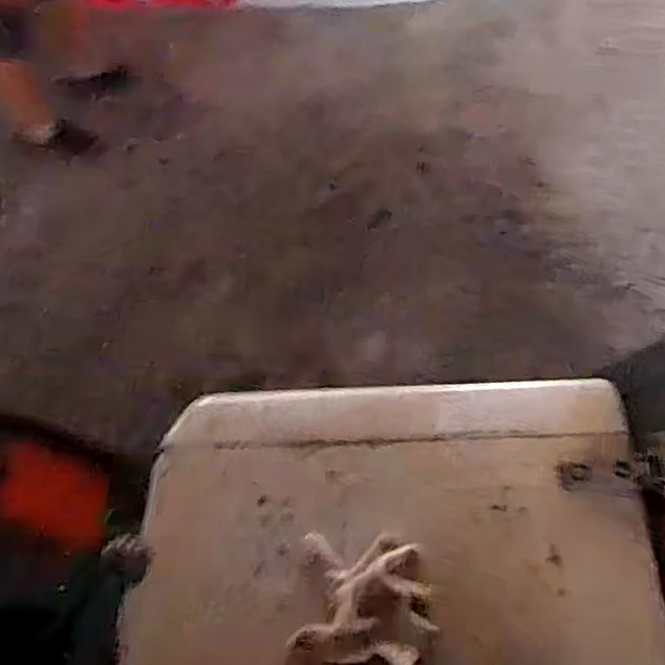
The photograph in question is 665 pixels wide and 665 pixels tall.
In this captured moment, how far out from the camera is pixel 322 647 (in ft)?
2.443

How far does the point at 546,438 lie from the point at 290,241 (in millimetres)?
1354

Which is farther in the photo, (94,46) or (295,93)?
(295,93)

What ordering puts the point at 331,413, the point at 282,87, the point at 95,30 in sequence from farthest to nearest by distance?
the point at 282,87 > the point at 95,30 > the point at 331,413

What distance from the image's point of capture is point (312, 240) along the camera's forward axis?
81.18 inches

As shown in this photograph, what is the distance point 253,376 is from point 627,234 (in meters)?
1.249

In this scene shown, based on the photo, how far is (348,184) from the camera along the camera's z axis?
2088 mm

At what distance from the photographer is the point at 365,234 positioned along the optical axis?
2.088m

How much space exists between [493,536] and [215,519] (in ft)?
1.114

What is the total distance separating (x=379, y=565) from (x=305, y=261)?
138.4 centimetres

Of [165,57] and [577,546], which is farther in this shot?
[165,57]

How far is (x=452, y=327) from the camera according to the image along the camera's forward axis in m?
2.079

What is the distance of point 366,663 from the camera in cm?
74.4

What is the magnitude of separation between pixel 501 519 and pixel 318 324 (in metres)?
1.292

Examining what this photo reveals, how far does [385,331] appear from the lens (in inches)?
82.45

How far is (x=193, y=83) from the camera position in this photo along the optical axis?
2029 millimetres

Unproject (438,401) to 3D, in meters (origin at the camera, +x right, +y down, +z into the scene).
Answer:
(0.145, 0.092, 0.913)

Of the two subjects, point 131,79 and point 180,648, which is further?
point 131,79

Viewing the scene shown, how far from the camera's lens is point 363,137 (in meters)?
2.112

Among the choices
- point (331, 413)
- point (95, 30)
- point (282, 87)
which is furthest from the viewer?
point (282, 87)

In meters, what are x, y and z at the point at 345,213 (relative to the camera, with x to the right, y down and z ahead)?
(0.042, -0.373, 2.091)

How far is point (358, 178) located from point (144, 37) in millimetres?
746

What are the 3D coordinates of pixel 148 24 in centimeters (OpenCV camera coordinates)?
(-53.3, -89.3, 193.6)
